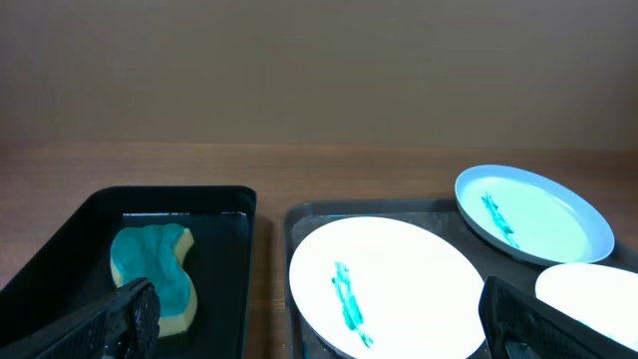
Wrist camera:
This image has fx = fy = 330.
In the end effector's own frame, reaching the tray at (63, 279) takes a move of 9 inches left, 6 inches down and 6 inches forward.
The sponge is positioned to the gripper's left.
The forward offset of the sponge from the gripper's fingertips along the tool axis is 7 inches.
